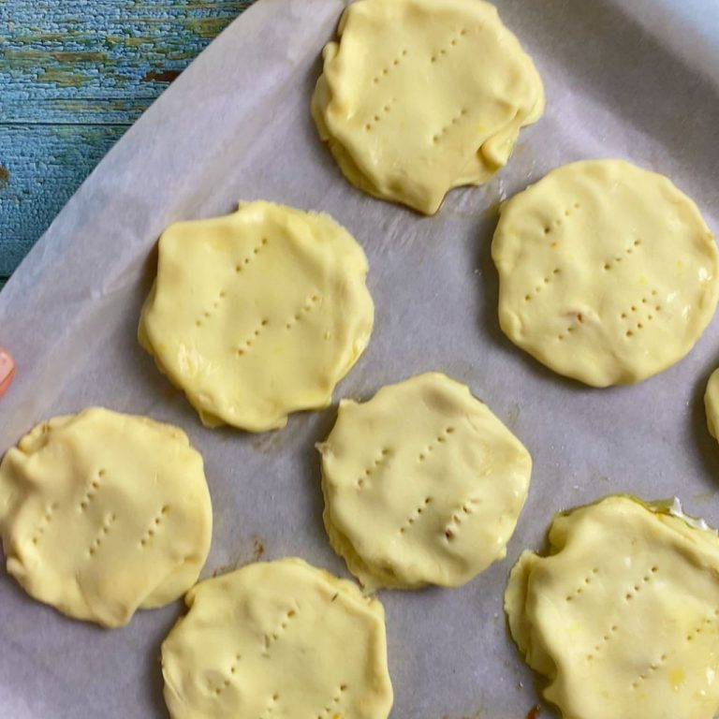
**Please report the distance between the lens and the flour dusted dough at column 258, row 313. (in inches)**
About 20 in.

**Range to the spot at pixel column 174, row 107? (in inches)**
About 19 in.

**I'd like the distance from the camera to the spot at pixel column 65, row 563. (in inches)**
About 20 in.

**the depth at the spot at pixel column 314, row 569? (in inches)**
About 20 in.

**Is the spot at pixel column 388, row 558 less than 10 in from the camera? Return a boolean.**
False

**Tell me the distance between the spot at pixel column 388, row 558 and the flour dusted dough at column 258, row 313. (in inches)**
About 5 in.

